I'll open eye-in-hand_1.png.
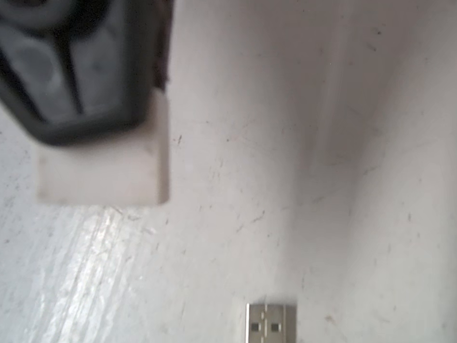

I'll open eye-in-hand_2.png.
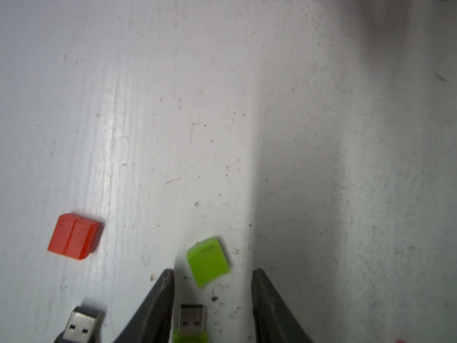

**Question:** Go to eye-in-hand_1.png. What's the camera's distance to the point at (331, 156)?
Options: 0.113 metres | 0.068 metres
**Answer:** 0.113 metres

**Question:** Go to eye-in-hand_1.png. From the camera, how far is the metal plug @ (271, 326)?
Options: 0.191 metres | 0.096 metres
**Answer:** 0.096 metres

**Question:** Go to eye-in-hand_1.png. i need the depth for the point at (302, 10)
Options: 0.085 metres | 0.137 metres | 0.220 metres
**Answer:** 0.137 metres

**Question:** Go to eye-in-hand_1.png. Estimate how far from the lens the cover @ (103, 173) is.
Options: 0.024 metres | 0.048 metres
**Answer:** 0.048 metres

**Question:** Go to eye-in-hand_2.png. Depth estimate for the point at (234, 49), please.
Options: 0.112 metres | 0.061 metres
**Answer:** 0.112 metres

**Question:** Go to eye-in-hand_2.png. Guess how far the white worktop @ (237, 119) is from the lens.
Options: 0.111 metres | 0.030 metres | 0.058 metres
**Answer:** 0.111 metres

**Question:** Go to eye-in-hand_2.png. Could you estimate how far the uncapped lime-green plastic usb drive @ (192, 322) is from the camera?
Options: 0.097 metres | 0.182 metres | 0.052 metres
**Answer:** 0.097 metres

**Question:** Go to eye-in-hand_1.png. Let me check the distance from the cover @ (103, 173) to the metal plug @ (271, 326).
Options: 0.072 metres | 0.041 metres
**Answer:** 0.072 metres

